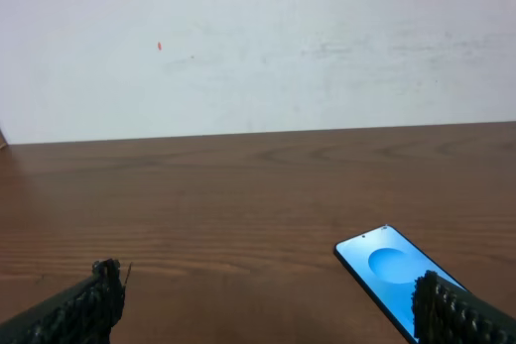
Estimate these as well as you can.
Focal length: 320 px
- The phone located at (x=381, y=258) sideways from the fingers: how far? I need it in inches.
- 4.3 in to the right
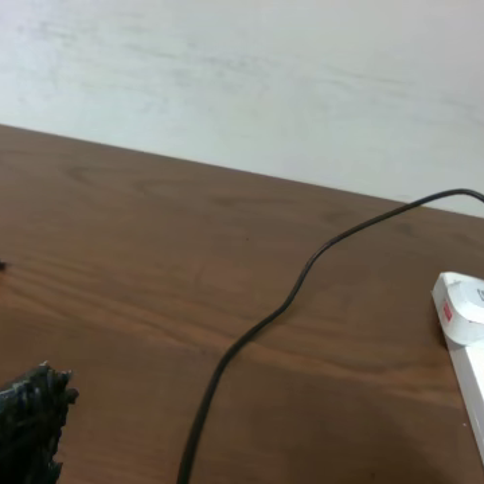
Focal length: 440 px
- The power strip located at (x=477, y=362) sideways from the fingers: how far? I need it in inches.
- 6.0 in to the right
